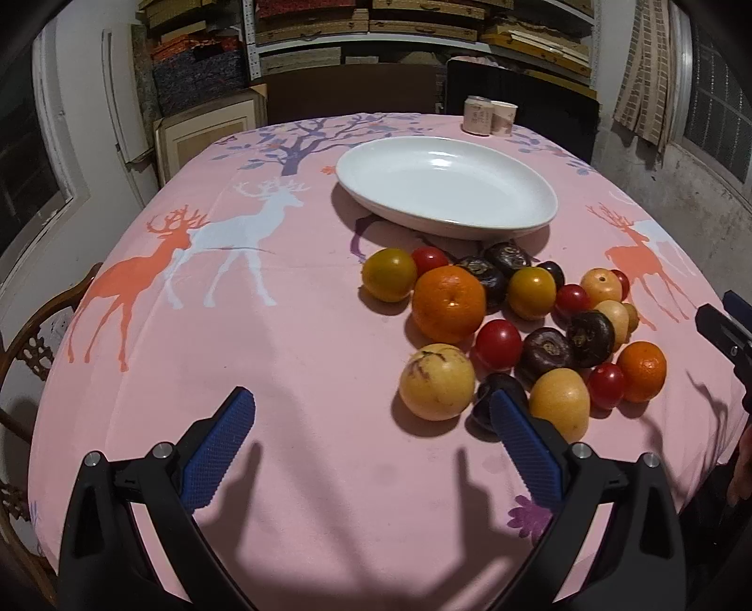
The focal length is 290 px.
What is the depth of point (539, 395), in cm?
12.5
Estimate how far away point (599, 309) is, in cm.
16.3
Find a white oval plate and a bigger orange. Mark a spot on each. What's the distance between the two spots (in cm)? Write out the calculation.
White oval plate: pixel (447, 187), depth ≈ 31.9 cm
Bigger orange: pixel (447, 298), depth ≈ 16.1 cm
Offset across the image ≈ 14.9 cm
Depth offset = 31.9 − 16.1 = 15.8 cm
Distance = √(offset across the image² + depth offset²) = √(14.9² + 15.8²) = 21.7 cm
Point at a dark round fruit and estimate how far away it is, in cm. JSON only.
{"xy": [591, 333], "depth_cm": 14.7}
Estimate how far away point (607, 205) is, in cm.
33.9
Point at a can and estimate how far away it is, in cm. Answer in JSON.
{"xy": [479, 109], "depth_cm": 48.6}
